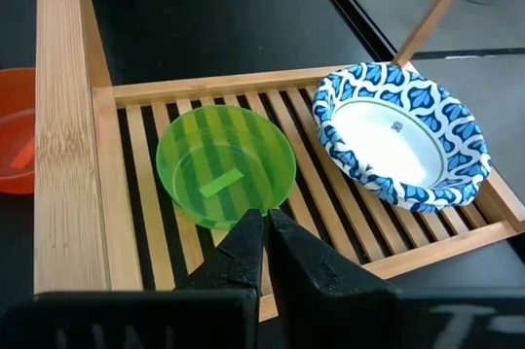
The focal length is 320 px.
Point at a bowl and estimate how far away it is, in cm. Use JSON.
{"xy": [400, 136], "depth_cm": 35.4}
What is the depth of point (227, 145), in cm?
32.3
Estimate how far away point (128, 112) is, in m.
0.330
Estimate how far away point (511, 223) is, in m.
0.316
